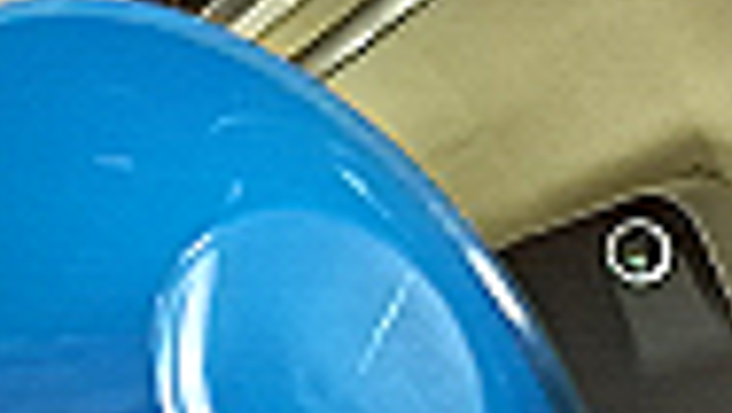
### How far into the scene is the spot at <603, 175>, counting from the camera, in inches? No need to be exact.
36 in.

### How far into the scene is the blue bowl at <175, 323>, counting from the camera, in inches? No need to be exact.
8 in.

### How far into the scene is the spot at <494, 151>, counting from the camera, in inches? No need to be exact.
40 in.

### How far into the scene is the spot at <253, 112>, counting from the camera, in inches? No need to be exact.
6 in.

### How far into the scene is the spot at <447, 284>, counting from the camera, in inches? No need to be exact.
6 in.

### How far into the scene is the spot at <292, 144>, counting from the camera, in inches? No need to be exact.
6 in.

